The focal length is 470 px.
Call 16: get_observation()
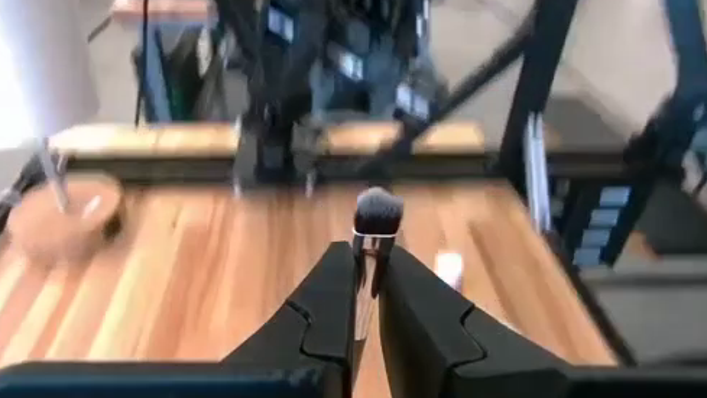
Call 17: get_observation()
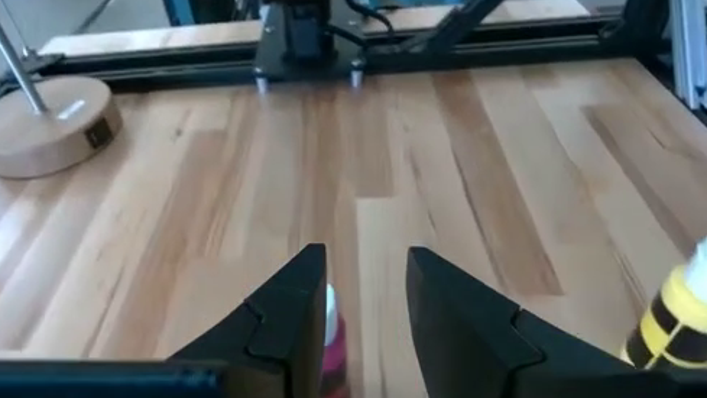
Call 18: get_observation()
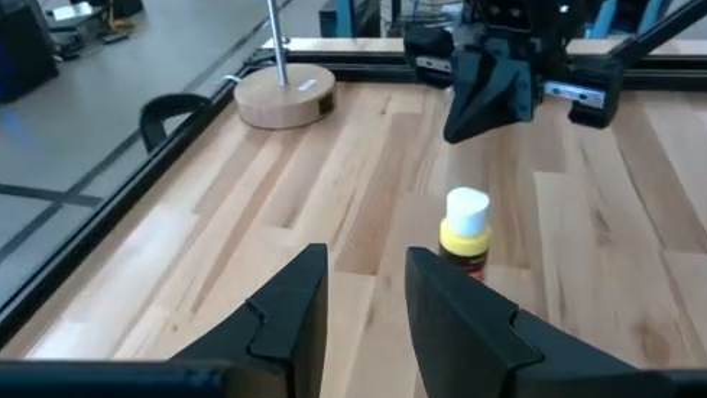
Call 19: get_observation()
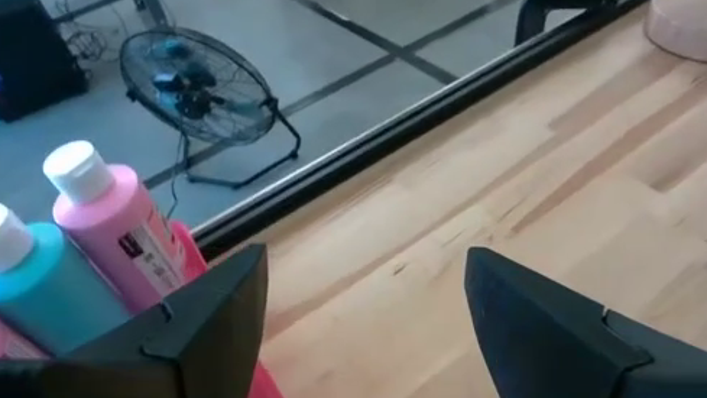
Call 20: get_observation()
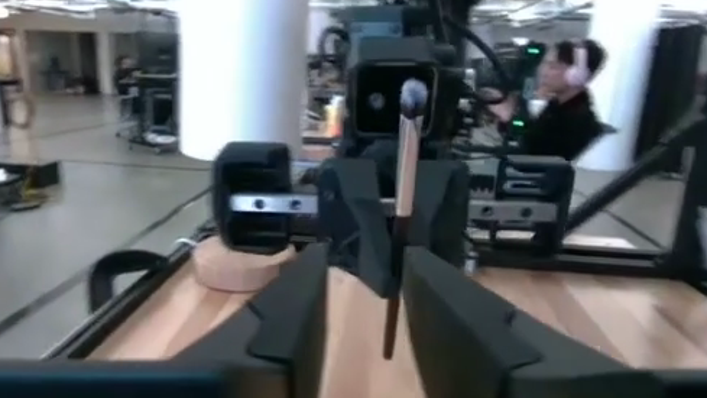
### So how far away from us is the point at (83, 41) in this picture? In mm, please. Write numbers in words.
four thousand nine hundred sixty-one millimetres

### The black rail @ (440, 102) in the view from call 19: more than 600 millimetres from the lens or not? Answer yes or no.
no

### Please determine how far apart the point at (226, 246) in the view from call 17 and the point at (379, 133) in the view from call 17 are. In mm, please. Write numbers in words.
one hundred eighty-five millimetres

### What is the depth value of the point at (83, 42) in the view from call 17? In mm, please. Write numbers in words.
six hundred thirty-nine millimetres

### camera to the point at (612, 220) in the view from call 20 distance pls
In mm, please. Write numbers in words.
three thousand six hundred fifty millimetres

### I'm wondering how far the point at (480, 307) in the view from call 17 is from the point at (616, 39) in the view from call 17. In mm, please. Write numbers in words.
five hundred forty-eight millimetres

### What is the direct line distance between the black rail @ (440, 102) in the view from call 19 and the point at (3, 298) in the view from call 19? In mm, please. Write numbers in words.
three hundred eighty-seven millimetres

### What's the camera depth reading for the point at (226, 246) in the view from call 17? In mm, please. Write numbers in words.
three hundred fifty-four millimetres

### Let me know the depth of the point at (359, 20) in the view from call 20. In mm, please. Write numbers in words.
two hundred ninety-three millimetres

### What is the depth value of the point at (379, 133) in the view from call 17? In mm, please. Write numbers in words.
four hundred fifty-two millimetres

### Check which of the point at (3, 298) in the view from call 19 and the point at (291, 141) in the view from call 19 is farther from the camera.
the point at (291, 141) in the view from call 19

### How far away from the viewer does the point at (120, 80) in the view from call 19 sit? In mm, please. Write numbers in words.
two thousand four hundred twenty-four millimetres

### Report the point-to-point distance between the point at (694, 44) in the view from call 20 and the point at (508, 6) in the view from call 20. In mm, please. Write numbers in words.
one thousand seven hundred twenty-nine millimetres

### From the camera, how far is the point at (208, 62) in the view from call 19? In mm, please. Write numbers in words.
one thousand four hundred forty-six millimetres

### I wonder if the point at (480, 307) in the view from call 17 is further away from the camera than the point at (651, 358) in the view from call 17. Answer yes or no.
no

